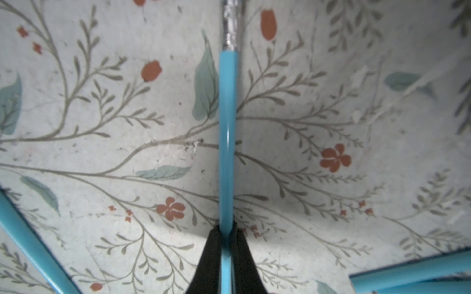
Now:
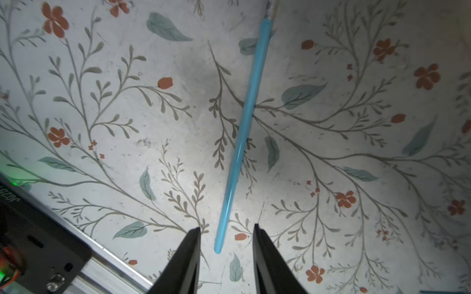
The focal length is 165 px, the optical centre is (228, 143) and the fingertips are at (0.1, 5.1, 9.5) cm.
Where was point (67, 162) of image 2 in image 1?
out of view
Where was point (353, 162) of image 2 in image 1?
[142, 162]
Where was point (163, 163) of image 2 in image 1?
out of view
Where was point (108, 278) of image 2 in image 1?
out of view
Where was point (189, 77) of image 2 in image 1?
out of view
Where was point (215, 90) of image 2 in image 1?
out of view
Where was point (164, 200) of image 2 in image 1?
out of view
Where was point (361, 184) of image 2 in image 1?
[175, 184]
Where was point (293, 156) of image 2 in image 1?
[67, 186]
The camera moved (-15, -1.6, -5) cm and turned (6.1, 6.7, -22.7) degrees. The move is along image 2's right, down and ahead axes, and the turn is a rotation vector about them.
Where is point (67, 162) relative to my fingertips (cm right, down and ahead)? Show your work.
In image 1: out of view, so can't triangulate
Depth ≈ 13.5 cm
Right of the camera = (x − centre x) × depth ÷ focal length = (67 − 228) × 13.5 ÷ 165 = -13.2 cm
Down from the camera = (y − centre y) × depth ÷ focal length = (162 − 143) × 13.5 ÷ 165 = 1.6 cm
Offset = (right, down, depth) − fingertips = (-13.2, 1.6, 13.5) − (0.1, 5.1, 9.5) = (-13.3, -3.5, 4.0) cm
If I closed now, would that point be between the fingertips? no
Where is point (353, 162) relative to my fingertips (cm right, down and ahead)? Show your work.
In image 1: (142, 162)
Lens distortion: small
Without the rotation = (142, 162) rotated by (-6.1, -6.7, 22.7) degrees = (111, 140)
Parallax in x = 111 − 353 = -242 px
Pixels from centre = 111 − 228 = -117 px
Depth = (focal length × move right − pixels from centre × move ahead) ÷ parallax = (165 × (-15) − (-117) × (-5)) ÷ (-242) = (-2475 − 585) ÷ (-242) = -3060 ÷ (-242) = 12.6 cm
Right of the camera ≈ 9.6 cm
Down from the camera ≈ 1.3 cm
Offset = (right, down, depth) − fingertips = (9.6, 1.3, 12.6) − (0.1, 5.1, 9.5) = (9.5, -3.8, 3.1) cm
If I closed now, would that point be between the fingertips? no
